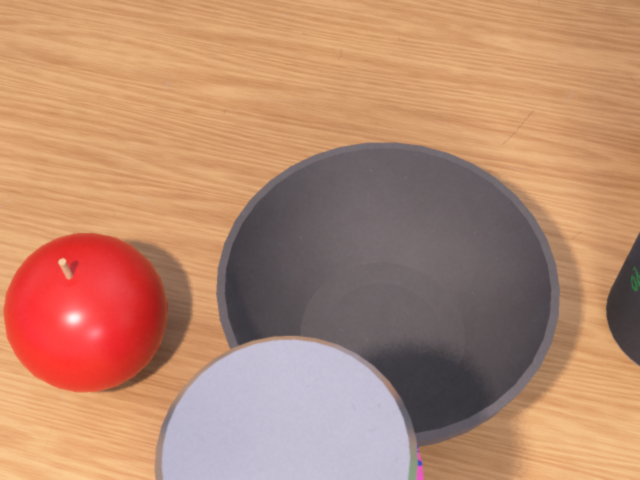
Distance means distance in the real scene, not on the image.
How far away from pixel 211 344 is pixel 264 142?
10.2cm

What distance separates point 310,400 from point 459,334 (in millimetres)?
157

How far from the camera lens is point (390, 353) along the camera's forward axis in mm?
371

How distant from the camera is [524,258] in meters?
0.354

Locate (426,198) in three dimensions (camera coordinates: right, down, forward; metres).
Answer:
(0.042, -0.017, 0.379)

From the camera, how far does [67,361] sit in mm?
331

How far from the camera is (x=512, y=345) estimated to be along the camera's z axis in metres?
0.350

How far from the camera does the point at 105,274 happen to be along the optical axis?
1.099 feet

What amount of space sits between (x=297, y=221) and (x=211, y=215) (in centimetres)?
5.2

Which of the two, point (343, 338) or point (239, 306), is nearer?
point (239, 306)

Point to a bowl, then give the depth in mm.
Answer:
(399, 276), 388 mm

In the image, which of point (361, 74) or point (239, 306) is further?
point (361, 74)

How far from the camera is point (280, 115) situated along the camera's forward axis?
0.439 m

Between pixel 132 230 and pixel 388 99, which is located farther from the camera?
pixel 388 99

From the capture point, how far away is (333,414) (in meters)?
0.225

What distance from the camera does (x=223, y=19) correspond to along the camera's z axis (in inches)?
18.53

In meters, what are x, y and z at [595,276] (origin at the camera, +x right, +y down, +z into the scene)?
(0.113, 0.015, 0.391)

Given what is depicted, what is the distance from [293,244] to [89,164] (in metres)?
0.111
